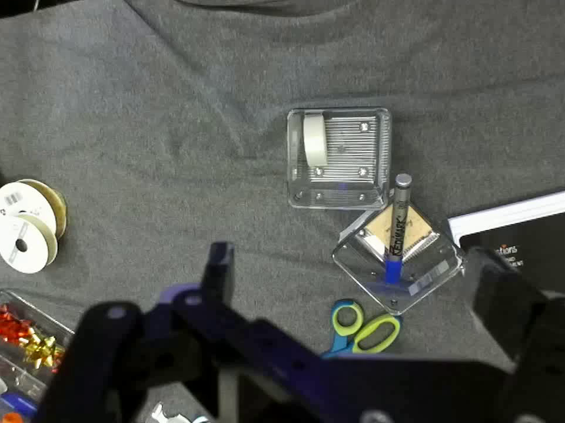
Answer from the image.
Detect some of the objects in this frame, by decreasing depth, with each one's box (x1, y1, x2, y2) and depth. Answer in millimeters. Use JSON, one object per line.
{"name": "white tape roll", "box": [18, 179, 67, 239], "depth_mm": 598}
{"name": "scissors", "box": [323, 299, 401, 358], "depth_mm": 575}
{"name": "clear plastic tray", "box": [333, 205, 463, 315], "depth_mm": 512}
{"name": "clear plastic tray", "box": [287, 108, 392, 210], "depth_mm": 509}
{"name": "blue marker", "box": [385, 173, 412, 284], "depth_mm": 501}
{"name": "beige sticky note pad", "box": [364, 205, 433, 253], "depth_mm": 499}
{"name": "white tape roll", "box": [303, 114, 327, 167], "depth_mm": 472}

